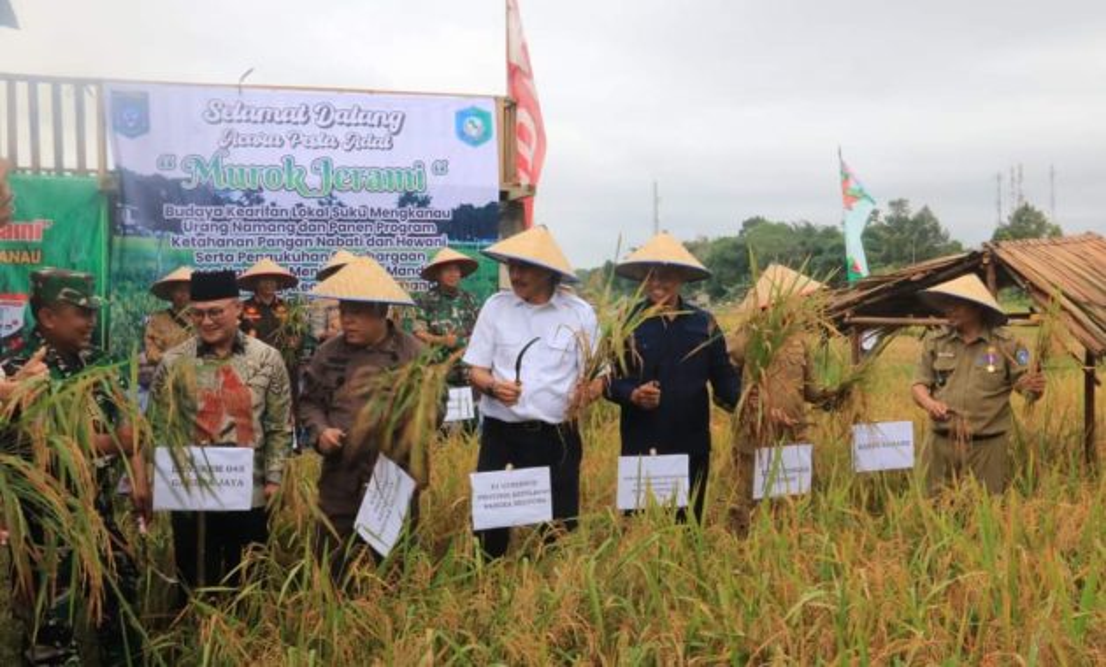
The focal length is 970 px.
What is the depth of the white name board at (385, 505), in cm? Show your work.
Opposite edges: (399, 465), (371, 547)
Actual size ≈ 28.4 cm
Size in the image = sqrt((399 - 371)^2 + (547 - 465)^2) = 87 px
Distance = focal length * actual size / size in the image = 970 * 28.4 / 87 = 316.6 cm
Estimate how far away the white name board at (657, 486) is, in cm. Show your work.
Opposite edges: (616, 483), (689, 483)
Actual size ≈ 26.3 cm
Size in the image = 689 - 616 = 73 px
Distance = focal length * actual size / size in the image = 970 * 26.3 / 73 = 349.5 cm
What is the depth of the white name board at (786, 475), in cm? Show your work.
Opposite edges: (753, 472), (813, 472)
Actual size ≈ 22.3 cm
Size in the image = 813 - 753 = 60 px
Distance = focal length * actual size / size in the image = 970 * 22.3 / 60 = 360.5 cm
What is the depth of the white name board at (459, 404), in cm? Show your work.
Opposite edges: (459, 386), (459, 421)
Actual size ≈ 17.6 cm
Size in the image = 421 - 386 = 35 px
Distance = focal length * actual size / size in the image = 970 * 17.6 / 35 = 487.8 cm
